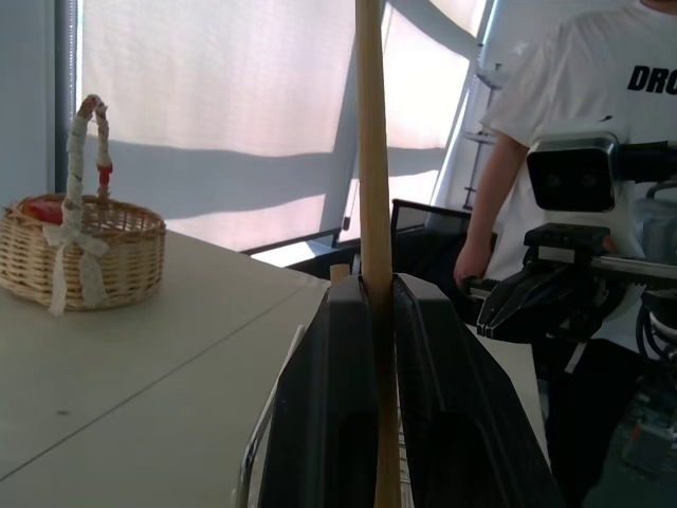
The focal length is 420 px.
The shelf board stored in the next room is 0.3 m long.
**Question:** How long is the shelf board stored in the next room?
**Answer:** 0.3 m

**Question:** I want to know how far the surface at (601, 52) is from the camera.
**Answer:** 865 mm

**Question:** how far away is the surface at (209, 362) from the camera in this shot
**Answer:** 450 mm

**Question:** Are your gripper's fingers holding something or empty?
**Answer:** They are closed around a wooden stick.

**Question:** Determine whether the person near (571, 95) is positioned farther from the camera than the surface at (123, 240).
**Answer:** yep

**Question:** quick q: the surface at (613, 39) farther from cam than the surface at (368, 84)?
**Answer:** yep

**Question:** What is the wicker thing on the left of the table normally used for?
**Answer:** Holding or carrying things

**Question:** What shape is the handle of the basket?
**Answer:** It is a tall, narrow arch.

